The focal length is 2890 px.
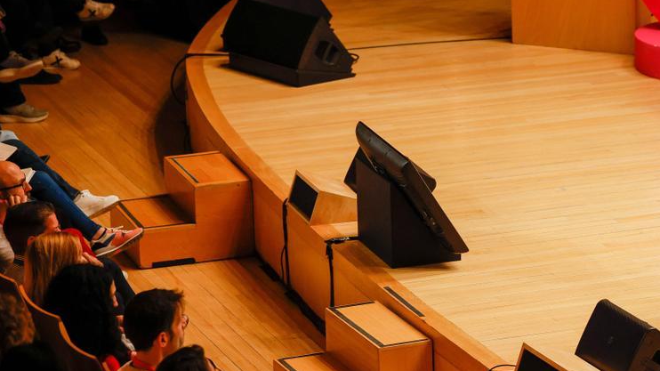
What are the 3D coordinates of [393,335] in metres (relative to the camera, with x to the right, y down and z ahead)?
(0.19, 0.45, 8.65)

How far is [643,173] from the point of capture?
10942 mm

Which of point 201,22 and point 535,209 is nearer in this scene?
point 535,209

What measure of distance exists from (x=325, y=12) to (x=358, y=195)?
17.1 ft

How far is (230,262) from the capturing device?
11605 millimetres

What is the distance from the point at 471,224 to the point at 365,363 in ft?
5.00

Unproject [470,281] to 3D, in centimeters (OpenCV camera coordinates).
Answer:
(45, 31, 923)

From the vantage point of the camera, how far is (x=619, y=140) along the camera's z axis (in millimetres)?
11738

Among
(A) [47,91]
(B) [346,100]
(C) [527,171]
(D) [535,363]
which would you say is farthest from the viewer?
(A) [47,91]

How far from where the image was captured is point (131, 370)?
7193 mm

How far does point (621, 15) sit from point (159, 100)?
263cm

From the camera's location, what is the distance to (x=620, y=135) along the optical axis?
1185 centimetres

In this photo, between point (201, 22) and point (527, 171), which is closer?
point (527, 171)

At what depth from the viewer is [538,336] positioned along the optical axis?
843 cm

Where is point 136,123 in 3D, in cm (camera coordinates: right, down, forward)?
(-97, -31, 1454)

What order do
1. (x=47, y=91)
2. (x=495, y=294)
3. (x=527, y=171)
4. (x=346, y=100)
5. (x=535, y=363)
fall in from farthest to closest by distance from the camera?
(x=47, y=91) > (x=346, y=100) > (x=527, y=171) > (x=495, y=294) > (x=535, y=363)

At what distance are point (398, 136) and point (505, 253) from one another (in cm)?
250

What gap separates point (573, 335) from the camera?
27.6 ft

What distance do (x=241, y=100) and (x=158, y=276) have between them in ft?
7.05

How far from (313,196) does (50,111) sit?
490 cm

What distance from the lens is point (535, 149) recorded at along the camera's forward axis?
38.1ft

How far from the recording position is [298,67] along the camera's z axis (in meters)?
13.6

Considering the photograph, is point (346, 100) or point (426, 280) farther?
point (346, 100)
